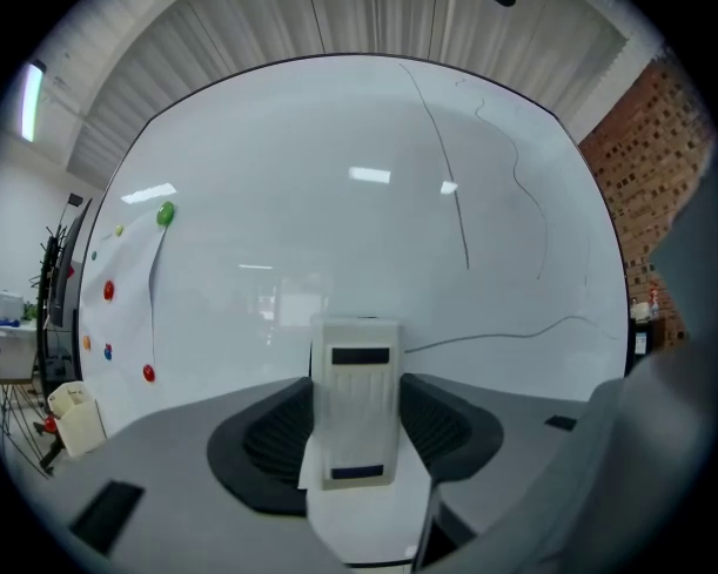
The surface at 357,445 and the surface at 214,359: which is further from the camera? the surface at 214,359
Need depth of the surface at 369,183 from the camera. 14.6 cm
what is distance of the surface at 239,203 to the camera 14.3 cm
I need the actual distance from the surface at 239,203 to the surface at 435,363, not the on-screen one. 22.6 cm
